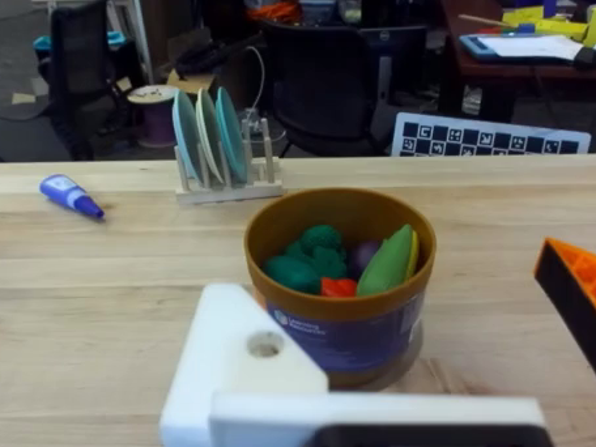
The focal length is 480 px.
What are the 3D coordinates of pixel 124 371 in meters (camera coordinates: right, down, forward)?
(-0.132, 0.113, 0.371)

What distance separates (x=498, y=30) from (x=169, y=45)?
2407 mm

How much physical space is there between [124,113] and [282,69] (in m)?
1.58

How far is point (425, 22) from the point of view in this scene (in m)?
3.23

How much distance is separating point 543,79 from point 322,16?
2.16 m

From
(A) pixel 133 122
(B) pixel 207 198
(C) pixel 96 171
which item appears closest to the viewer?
(B) pixel 207 198

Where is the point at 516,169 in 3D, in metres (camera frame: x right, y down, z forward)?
(0.293, -0.073, 0.623)

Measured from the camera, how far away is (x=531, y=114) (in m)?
3.01

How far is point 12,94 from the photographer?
12.490 ft

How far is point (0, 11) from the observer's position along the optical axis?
5.25 meters

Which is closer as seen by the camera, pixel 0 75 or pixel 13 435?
pixel 13 435

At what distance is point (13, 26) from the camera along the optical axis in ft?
18.81

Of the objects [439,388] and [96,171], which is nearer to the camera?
[439,388]

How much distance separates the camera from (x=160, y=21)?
10.854 ft

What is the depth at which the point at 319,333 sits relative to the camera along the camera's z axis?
0.31 meters

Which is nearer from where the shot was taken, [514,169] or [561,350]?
[561,350]

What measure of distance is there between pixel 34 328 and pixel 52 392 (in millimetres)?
80

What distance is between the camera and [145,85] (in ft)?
10.83

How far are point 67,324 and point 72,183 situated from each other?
23.7 centimetres

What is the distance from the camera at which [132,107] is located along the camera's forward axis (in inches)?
117.98

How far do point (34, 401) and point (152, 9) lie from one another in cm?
335.4

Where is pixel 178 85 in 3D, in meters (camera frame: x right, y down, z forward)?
(-0.769, -0.892, 3.125)

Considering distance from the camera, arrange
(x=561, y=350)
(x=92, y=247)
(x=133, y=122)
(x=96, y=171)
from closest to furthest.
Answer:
(x=561, y=350)
(x=92, y=247)
(x=96, y=171)
(x=133, y=122)
